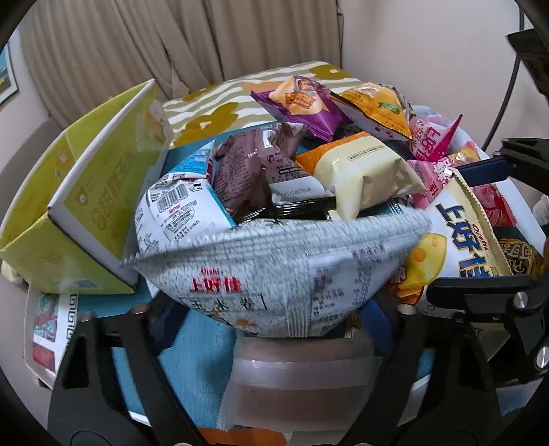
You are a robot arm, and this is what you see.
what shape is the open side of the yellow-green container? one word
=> rectangular
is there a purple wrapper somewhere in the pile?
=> yes, there's a purple and orange one near the top of the pile.
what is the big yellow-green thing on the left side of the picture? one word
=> box
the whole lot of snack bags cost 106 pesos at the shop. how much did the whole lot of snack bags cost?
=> 106 pesos
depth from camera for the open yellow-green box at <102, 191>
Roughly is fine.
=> It's 152mm away.
